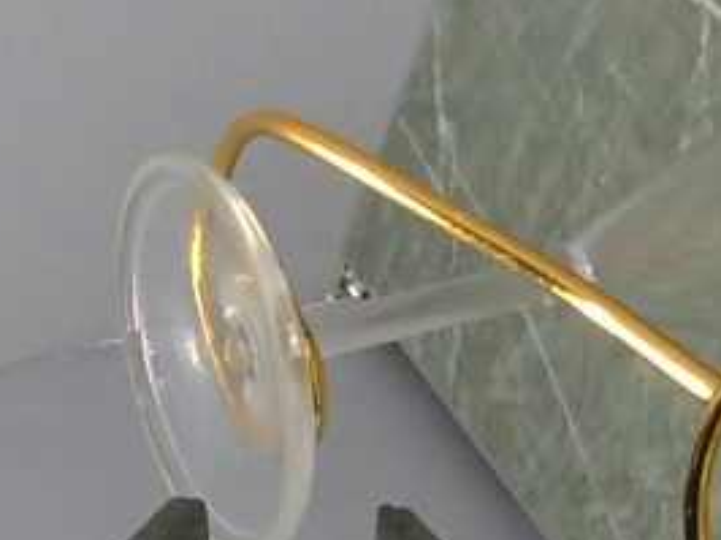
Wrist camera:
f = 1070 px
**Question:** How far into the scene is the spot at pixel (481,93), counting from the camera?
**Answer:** About 603mm

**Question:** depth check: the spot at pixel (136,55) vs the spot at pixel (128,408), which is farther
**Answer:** The spot at pixel (128,408)

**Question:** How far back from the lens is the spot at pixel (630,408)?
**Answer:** About 541mm

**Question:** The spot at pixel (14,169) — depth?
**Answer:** About 541mm

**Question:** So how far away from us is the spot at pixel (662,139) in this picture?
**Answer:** About 509mm

